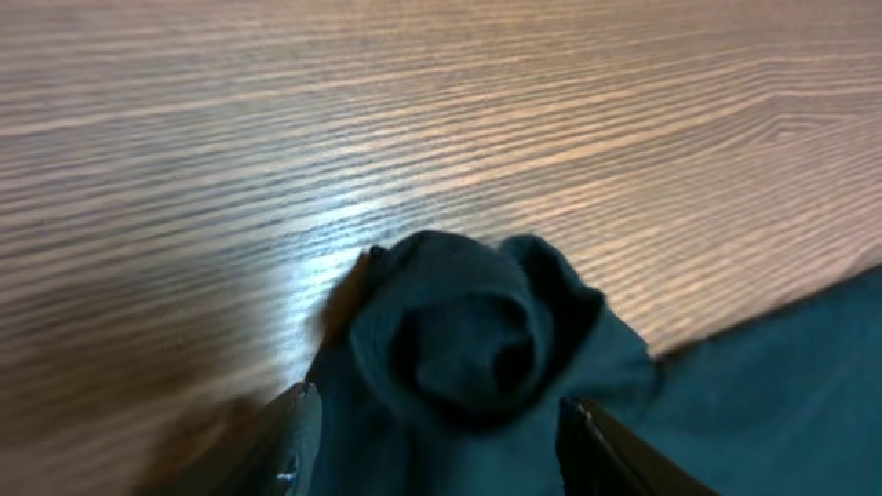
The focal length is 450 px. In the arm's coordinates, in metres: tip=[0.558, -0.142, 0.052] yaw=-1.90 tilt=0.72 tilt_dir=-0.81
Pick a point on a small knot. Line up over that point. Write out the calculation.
Small knot: pixel (455, 331)
Where the gripper would land: (380, 381)
Gap right in the picture ≈ 0.024 m
Gap up in the picture ≈ 0.017 m
Picture right, in the arm's axes = (cos(yaw), sin(yaw)) = (cos(-1.90), sin(-1.90)) = (-0.323, -0.946)
Picture up, in the arm's axes = (-sin(yaw), cos(yaw)) = (0.946, -0.323)
Move = gap right * picture right + gap up * picture up = 0.024 * (-0.323, -0.946) + 0.017 * (0.946, -0.323) = (0.008, -0.028) m
Target = tip + move = (0.558, -0.142) + (0.008, -0.028) = (0.566, -0.170) m
Length of the move = sqrt(0.008^2 + (-0.028)^2) = 0.029 m
Lined up to begin with (within 0.02 m)? 0.029 >= 0.02, so no
